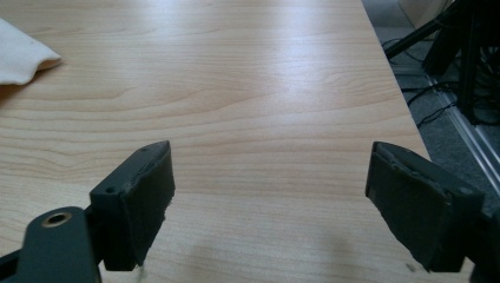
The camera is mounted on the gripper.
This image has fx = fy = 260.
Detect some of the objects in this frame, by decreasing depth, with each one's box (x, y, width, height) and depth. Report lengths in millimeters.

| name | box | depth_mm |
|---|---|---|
| black cable | [407, 81, 52, 26] | 1235 |
| black cable | [416, 103, 40, 26] | 1145 |
| black cable | [473, 94, 27, 32] | 1108 |
| black metal stand | [386, 0, 112, 125] | 1050 |
| white cloth | [0, 19, 61, 66] | 203 |

